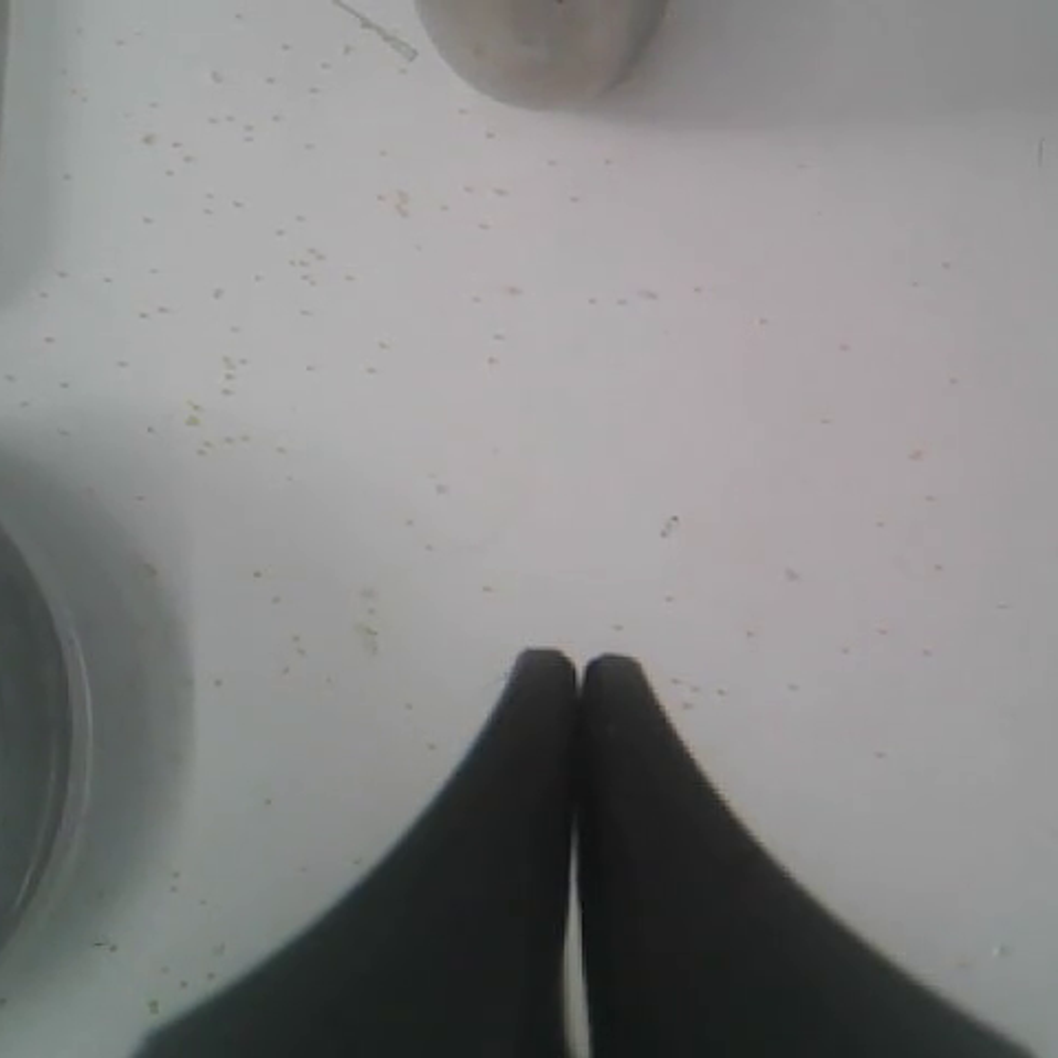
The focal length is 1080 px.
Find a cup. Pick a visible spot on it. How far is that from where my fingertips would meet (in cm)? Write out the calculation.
Where the fingertips would meet: at (581, 772), depth ≈ 12.0 cm
Cup: at (541, 45), depth ≈ 30.5 cm
Forward = object depth - fingertip depth = 30.5 - 12.0 = 18.5 cm
Right of the fingertips ≈ -1.2 cm
Down from the fingertips ≈ -15.5 cm
Straight-line distance = √(forward² + right² + down²) = √(18.5² + (-1.2)² + (-15.5)²) = 24.2 cm
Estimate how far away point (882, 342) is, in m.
0.332
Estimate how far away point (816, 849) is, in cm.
31.0
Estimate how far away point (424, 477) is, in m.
0.334
